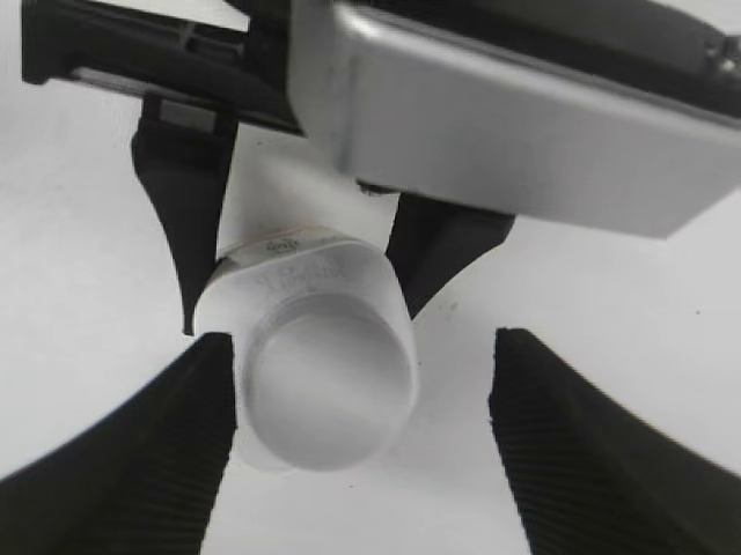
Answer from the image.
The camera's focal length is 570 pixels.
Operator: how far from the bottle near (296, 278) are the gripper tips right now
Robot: 3.9 centimeters
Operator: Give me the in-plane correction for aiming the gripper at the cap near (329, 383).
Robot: left 0.9 centimeters; down 0.7 centimeters
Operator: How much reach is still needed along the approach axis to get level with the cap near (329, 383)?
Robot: 0.6 centimeters
